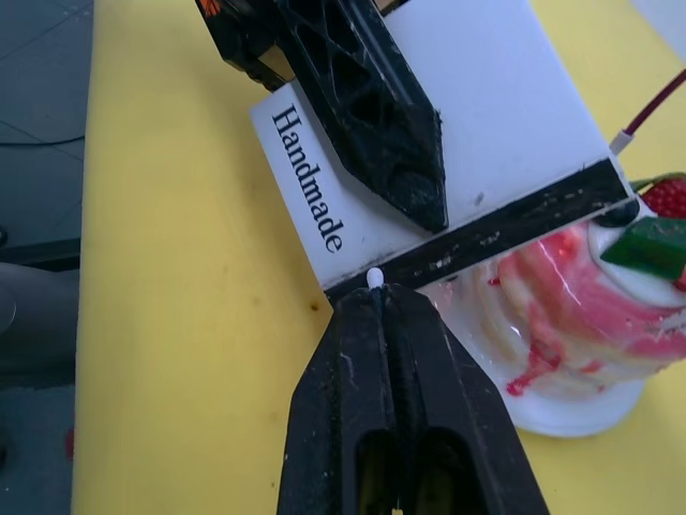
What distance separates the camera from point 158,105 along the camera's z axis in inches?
8.67

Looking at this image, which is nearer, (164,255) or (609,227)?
(609,227)

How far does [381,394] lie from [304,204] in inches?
3.01

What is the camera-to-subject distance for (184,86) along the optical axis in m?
0.230

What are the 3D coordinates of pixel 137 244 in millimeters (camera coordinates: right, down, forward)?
(-90, -5, 184)

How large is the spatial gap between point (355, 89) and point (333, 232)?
0.040m

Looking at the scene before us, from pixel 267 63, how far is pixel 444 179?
6.8 centimetres

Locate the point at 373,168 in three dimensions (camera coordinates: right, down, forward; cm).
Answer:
(0.8, -2.2, 11.0)

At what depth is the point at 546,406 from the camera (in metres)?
0.183

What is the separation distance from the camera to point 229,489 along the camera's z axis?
0.492ft

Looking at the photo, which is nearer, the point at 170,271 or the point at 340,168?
the point at 340,168

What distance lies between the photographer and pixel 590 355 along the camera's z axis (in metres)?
0.151

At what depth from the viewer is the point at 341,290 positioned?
125 mm

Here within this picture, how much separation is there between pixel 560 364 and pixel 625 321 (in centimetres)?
3.2

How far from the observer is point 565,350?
156 millimetres

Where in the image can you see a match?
(375, 279)

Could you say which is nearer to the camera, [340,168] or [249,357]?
[340,168]

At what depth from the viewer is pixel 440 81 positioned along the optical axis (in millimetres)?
108
